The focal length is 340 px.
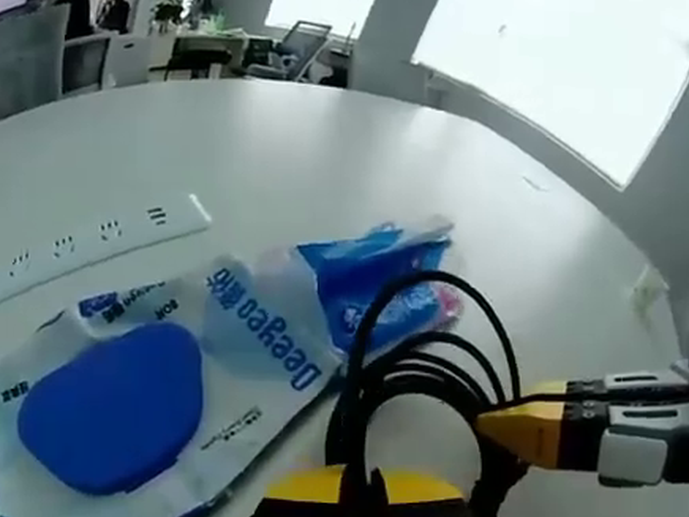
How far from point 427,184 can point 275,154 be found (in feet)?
0.662

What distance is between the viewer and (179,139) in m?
0.383

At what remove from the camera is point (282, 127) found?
47.6 cm

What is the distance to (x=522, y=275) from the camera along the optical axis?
337mm

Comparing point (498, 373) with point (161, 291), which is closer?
point (161, 291)

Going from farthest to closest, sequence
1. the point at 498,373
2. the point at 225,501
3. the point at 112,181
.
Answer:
1. the point at 112,181
2. the point at 498,373
3. the point at 225,501

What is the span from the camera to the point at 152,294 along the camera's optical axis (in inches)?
7.09

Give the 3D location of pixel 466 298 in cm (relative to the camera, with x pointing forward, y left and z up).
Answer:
(27.3, -10.4, -3.2)

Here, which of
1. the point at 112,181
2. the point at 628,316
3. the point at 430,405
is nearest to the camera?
the point at 430,405

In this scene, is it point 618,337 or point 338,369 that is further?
point 618,337

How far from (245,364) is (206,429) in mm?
42

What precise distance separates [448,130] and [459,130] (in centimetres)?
7.3

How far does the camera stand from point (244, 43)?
90.46 inches

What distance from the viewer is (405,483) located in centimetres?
8.7

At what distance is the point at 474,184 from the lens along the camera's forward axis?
507 mm

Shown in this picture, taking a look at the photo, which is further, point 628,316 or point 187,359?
point 628,316

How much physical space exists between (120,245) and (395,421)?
238 millimetres

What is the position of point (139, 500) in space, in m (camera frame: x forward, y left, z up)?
(0.099, 0.096, -0.100)

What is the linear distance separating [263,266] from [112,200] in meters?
0.196

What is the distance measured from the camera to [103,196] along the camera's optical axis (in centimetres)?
26.6

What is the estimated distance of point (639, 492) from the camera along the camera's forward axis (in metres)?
0.149

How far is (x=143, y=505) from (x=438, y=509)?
12.7 centimetres

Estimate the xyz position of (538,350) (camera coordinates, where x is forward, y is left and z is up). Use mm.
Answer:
(252, -170, -76)
